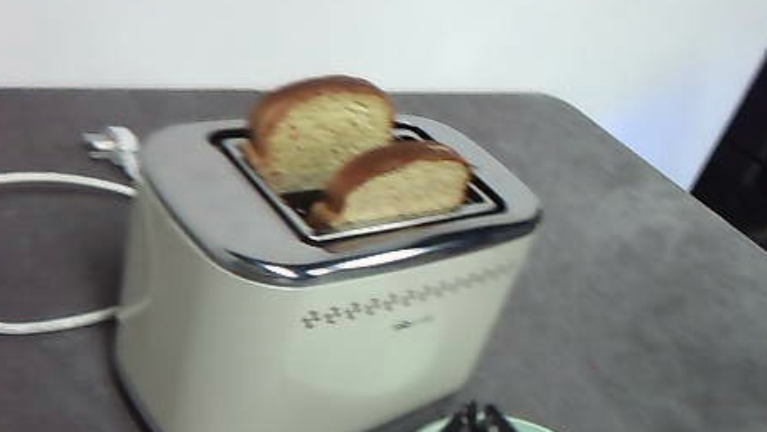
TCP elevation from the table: 32.5 cm
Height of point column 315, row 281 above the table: 17.3 cm
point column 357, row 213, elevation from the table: 19.1 cm
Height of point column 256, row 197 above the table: 18.1 cm
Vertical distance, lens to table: 41.8 cm
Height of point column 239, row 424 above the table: 6.3 cm
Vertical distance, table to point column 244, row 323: 14.2 cm
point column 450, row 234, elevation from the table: 18.2 cm
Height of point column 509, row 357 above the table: 0.0 cm
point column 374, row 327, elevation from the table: 12.7 cm
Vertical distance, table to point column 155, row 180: 17.7 cm
